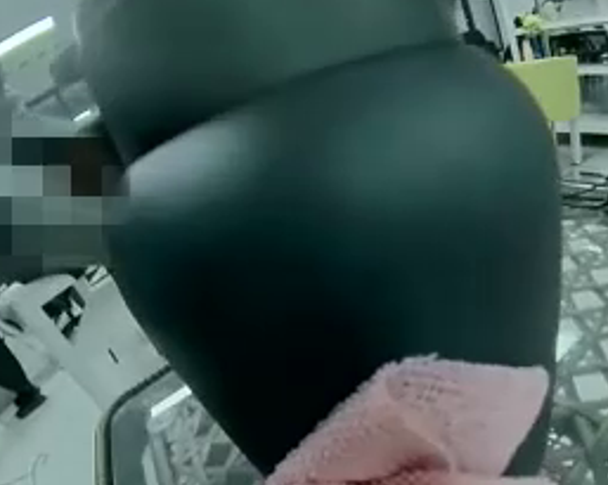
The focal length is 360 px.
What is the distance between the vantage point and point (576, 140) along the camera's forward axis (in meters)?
2.169

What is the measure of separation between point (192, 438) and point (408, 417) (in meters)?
0.234

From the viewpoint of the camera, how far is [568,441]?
0.457 feet

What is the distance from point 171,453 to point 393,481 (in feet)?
0.770

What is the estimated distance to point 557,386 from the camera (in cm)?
17.3

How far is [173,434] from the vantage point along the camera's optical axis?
0.867ft

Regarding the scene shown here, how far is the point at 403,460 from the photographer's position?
7.9cm

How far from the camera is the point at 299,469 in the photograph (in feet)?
0.272

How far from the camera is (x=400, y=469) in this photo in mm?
79

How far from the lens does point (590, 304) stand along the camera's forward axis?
0.734ft

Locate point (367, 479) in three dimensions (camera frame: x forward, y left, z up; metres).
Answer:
(0.079, -0.017, -0.062)

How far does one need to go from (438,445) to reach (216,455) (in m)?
0.206

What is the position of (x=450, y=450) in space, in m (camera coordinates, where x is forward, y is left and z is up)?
(0.079, -0.040, -0.054)

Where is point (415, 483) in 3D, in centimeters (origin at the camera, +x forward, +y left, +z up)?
(7.6, -2.9, -6.2)

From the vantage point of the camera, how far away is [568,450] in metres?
0.134
